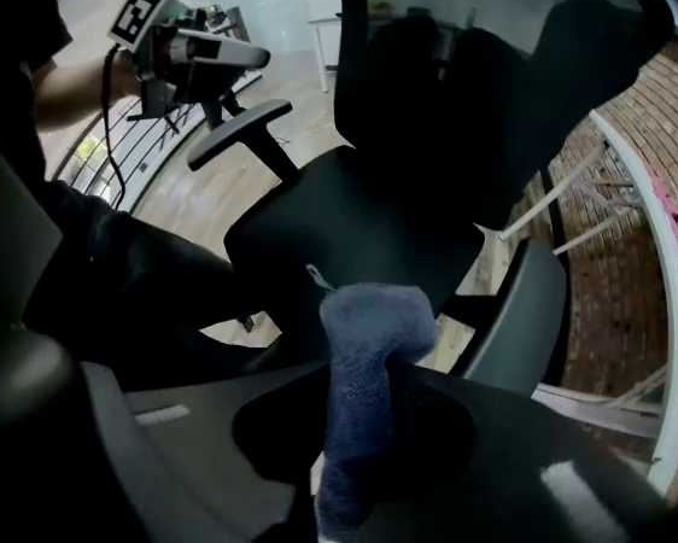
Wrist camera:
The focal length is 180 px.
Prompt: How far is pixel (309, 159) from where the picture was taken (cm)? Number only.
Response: 111.5

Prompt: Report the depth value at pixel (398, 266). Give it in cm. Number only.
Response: 33.8

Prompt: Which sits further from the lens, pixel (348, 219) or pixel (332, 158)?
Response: pixel (332, 158)

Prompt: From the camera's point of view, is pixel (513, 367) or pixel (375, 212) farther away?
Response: pixel (375, 212)

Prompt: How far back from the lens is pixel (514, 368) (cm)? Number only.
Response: 10.7

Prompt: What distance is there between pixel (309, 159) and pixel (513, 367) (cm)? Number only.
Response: 135.6

